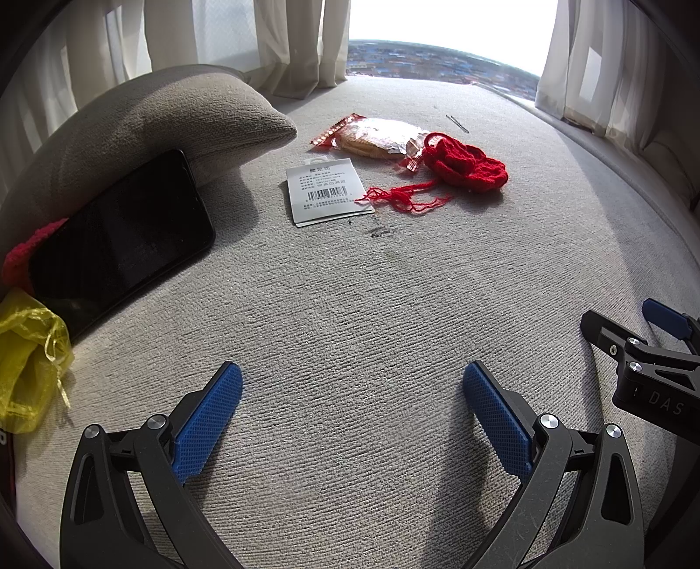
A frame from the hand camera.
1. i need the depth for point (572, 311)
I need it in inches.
5.0
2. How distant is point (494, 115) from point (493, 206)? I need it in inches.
14.5
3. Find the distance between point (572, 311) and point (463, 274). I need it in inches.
3.2
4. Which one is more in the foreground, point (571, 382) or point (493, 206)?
point (571, 382)
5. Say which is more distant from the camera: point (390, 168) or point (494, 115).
point (494, 115)
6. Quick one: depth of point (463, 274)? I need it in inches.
5.7
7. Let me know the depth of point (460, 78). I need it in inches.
24.8
